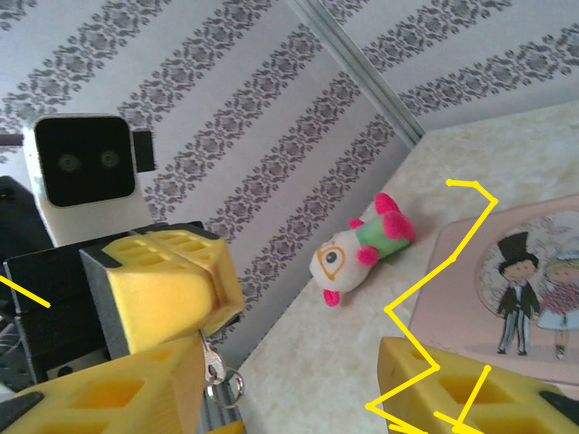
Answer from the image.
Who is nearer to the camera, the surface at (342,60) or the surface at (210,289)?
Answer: The surface at (210,289).
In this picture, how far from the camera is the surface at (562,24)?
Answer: 478mm.
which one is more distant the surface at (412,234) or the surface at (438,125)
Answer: The surface at (438,125).
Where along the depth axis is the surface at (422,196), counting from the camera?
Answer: 662mm.
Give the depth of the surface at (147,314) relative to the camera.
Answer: 126mm.
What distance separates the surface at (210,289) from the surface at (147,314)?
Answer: 25mm.
